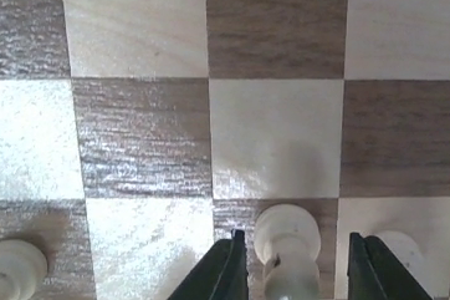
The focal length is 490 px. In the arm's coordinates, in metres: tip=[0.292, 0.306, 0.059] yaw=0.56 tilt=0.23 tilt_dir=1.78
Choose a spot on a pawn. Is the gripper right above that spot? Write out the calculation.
Pawn: pixel (6, 276)
Where the gripper would land: (290, 208)
Error right in the picture ≈ -0.064 m
Error up in the picture ≈ -0.010 m
Picture right, in the arm's axes = (cos(yaw), sin(yaw)) = (cos(0.56), sin(0.56)) = (0.847, 0.531)
Picture up, in the arm's axes = (-sin(yaw), cos(yaw)) = (-0.531, 0.847)
Move = error right × picture right + error up × picture up = -0.064 × (0.847, 0.531) + (-0.010) × (-0.531, 0.847) = (-0.049, -0.042) m
Goal = tip + move = (0.292, 0.306) + (-0.049, -0.042) = (0.243, 0.264) m
Length of the move = √((-0.049)² + (-0.042)²) = 0.065 m
Lined up (within 0.02 m)? 0.065 ≥ 0.02, so no
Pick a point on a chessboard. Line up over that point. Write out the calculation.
Chessboard: pixel (108, 102)
Where the gripper would land: (290, 208)
Error right in the picture ≈ -0.040 m
Error up in the picture ≈ 0.028 m
Picture right, in the arm's axes = (cos(yaw), sin(yaw)) = (cos(0.56), sin(0.56)) = (0.847, 0.531)
Picture up, in the arm's axes = (-sin(yaw), cos(yaw)) = (-0.531, 0.847)
Move = error right × picture right + error up × picture up = -0.040 × (0.847, 0.531) + 0.028 × (-0.531, 0.847) = (-0.049, 0.002) m
Goal = tip + move = (0.292, 0.306) + (-0.049, 0.002) = (0.243, 0.308) m
Length of the move = √((-0.049)² + 0.002²) = 0.049 m
Lined up to begin with (within 0.02 m)? 0.049 ≥ 0.02, so no
